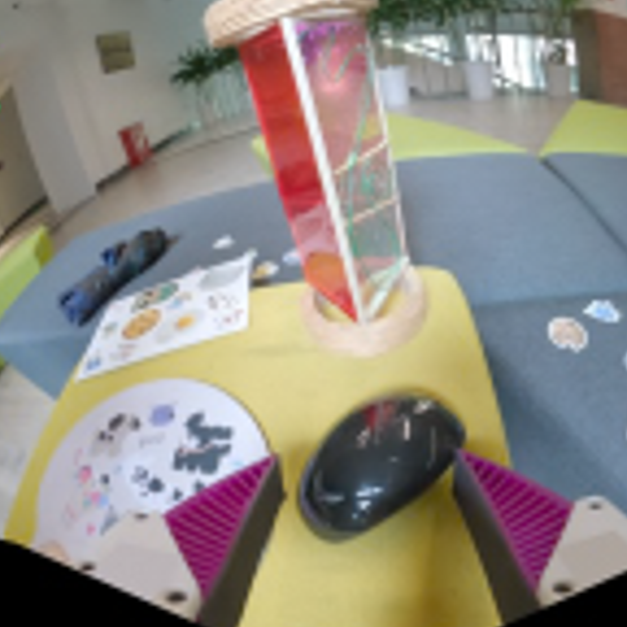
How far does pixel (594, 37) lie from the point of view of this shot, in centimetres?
It's about 234.3 cm away.

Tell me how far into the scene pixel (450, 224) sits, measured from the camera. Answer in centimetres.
I'd estimate 48.6 cm.

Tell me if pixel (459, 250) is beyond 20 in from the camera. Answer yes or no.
No

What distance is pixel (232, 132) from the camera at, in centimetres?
It's 429.8 cm away.

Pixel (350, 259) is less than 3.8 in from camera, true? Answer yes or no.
No

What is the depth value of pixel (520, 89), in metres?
Looks like 3.283 m.

